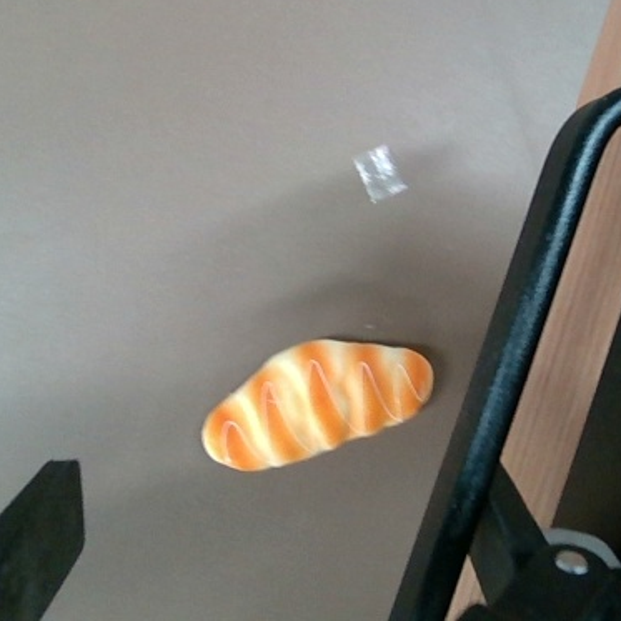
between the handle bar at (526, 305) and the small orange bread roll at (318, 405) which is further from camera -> The small orange bread roll is the more distant one.
